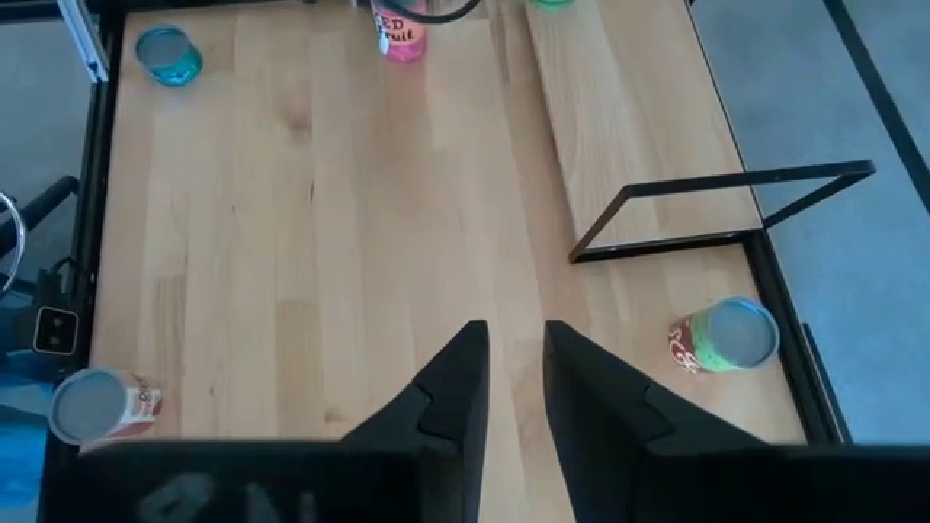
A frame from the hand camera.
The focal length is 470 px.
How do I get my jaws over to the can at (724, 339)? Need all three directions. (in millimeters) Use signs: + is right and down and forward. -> +224, +162, +274
